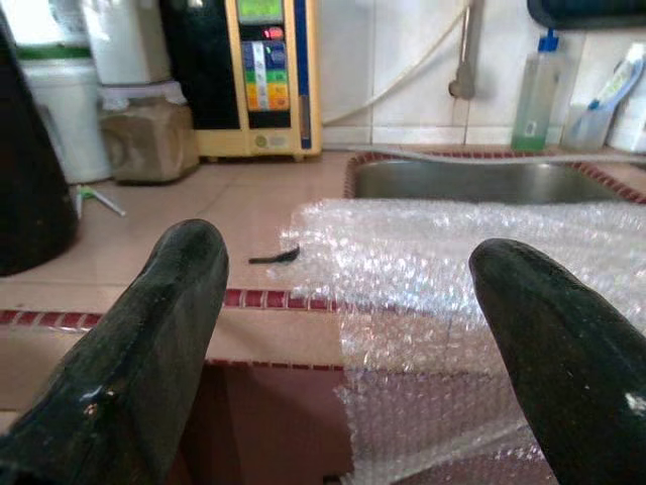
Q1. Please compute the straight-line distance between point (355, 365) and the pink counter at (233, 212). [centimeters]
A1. The distance is about 28.5 cm.

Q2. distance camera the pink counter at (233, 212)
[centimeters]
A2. I'd say 53.2 cm.

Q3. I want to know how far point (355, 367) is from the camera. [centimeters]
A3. Close to 33.2 cm.

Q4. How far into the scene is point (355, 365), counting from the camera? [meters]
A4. Close to 0.332 m.

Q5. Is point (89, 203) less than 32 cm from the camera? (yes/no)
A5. no

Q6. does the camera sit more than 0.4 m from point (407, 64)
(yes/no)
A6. yes

